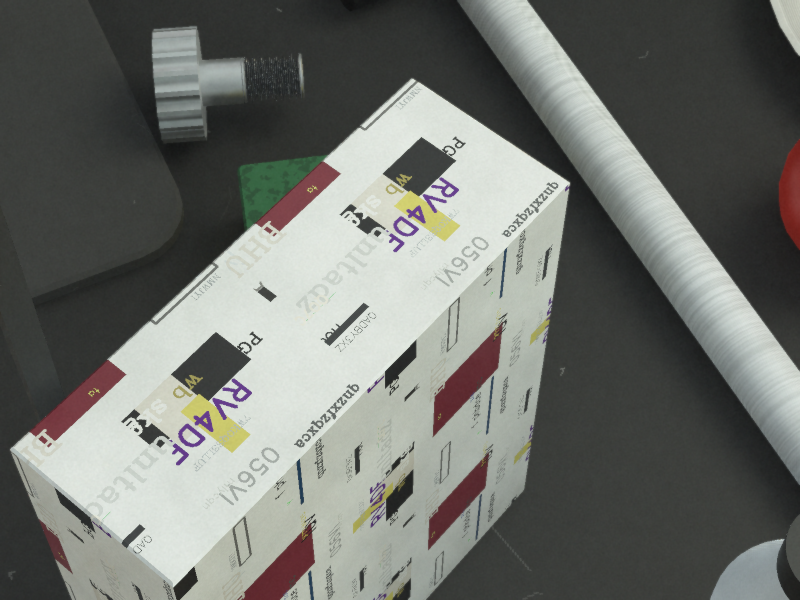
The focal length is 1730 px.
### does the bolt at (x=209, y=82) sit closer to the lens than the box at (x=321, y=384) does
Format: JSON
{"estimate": false}

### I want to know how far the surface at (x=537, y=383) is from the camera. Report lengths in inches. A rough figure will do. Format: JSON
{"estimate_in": 23}

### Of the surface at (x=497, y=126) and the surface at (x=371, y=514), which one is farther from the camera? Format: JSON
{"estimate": "surface at (x=497, y=126)"}

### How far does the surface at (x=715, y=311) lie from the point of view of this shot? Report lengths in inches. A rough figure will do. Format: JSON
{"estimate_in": 27}

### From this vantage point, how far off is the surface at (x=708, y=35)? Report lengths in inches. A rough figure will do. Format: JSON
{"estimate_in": 31}

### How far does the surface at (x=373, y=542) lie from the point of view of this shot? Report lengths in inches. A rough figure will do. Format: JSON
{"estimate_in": 21}

